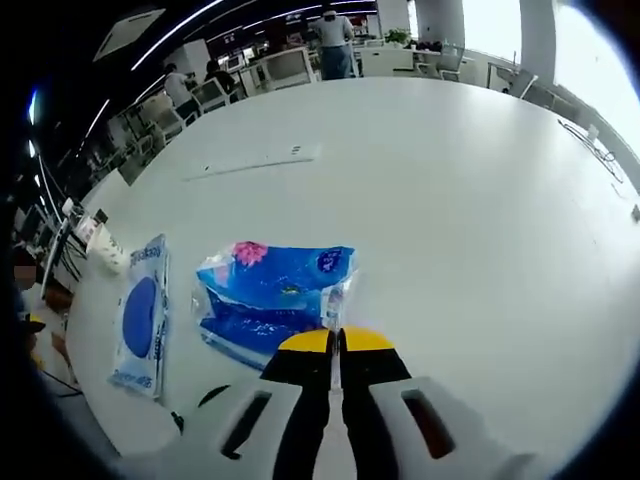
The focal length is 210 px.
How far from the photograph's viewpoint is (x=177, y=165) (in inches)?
19.07

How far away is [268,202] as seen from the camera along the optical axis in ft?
0.937

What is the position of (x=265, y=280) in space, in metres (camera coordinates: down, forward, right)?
(0.035, 0.155, -0.049)

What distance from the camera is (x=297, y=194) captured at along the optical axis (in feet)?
0.934

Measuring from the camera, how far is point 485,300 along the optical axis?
154 mm

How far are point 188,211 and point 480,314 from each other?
0.443 metres

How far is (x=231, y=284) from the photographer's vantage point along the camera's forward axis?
162 millimetres

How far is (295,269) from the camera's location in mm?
150

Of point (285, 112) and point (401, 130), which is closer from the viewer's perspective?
point (401, 130)

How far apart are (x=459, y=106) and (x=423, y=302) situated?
558 mm

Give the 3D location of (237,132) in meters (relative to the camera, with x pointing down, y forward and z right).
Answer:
(-0.285, 0.505, -0.257)

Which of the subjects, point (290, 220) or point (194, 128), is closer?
point (290, 220)

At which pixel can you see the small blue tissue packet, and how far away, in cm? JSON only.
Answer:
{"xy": [270, 295], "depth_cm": 14.6}

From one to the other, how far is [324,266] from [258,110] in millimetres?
684

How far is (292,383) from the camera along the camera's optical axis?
6.1 cm

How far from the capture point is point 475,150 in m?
0.291

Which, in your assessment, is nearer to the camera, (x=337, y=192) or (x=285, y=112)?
(x=337, y=192)

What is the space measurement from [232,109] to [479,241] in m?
0.981
